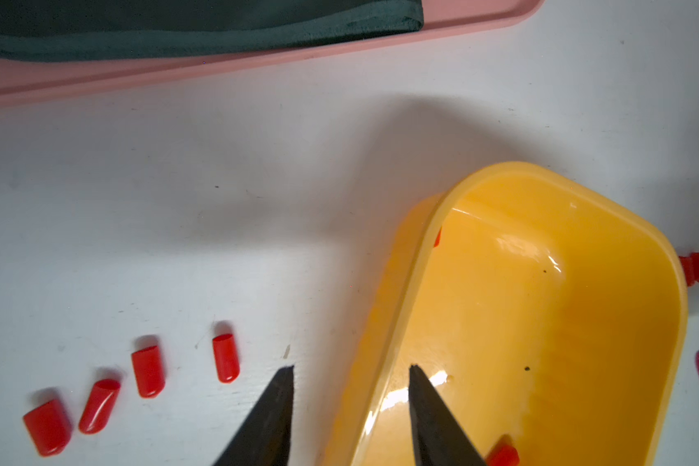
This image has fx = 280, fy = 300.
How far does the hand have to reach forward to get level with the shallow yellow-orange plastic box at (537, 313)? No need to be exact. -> 9 cm
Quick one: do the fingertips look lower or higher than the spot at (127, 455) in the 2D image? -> higher
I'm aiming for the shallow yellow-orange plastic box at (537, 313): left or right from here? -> right
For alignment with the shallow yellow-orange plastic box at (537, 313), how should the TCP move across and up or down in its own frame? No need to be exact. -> right by 14 cm, down by 6 cm
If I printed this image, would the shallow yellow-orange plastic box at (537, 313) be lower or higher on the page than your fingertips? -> higher
